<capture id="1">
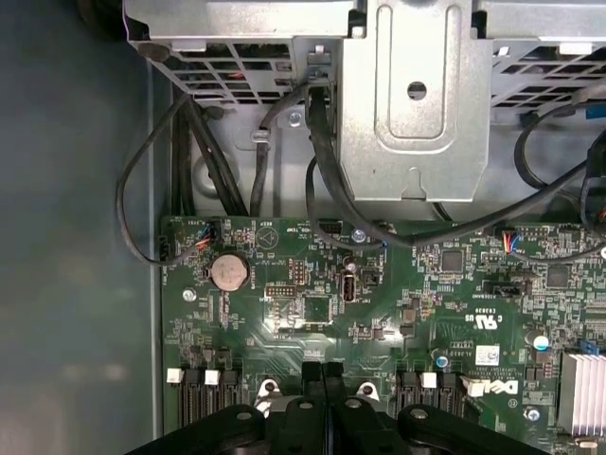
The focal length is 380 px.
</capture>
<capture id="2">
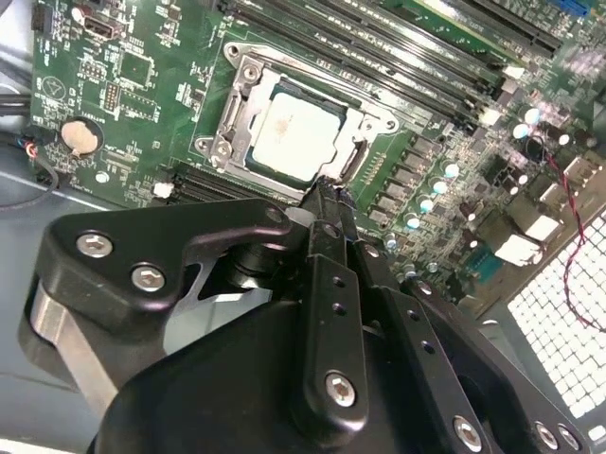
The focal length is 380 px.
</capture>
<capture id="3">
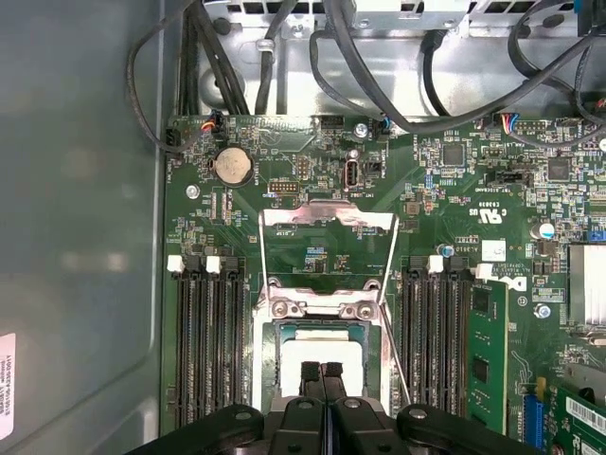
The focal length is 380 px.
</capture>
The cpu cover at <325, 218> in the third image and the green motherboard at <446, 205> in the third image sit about 67 mm from each other.
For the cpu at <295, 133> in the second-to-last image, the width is 48 mm.
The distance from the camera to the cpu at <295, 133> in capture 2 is 208 mm.
